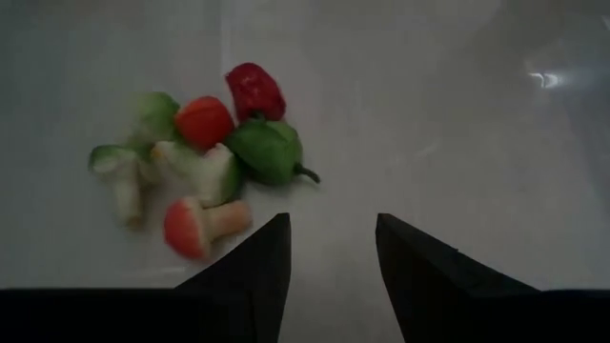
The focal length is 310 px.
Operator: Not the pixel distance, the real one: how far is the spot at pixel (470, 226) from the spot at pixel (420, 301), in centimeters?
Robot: 9.1 cm
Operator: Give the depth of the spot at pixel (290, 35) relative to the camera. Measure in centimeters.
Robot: 19.4 cm
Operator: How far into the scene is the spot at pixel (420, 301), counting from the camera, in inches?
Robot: 2.9 in
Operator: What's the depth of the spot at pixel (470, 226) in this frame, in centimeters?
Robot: 14.8 cm
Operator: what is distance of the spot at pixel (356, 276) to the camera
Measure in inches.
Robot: 5.4 in
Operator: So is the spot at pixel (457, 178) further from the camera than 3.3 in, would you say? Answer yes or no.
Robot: Yes
